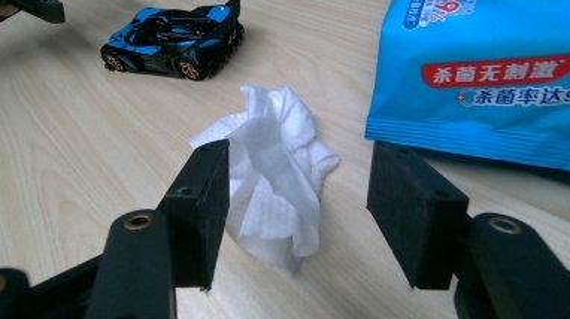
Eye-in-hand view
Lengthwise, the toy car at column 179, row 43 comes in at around 13 centimeters.
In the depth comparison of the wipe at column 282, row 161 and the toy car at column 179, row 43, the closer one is the wipe.
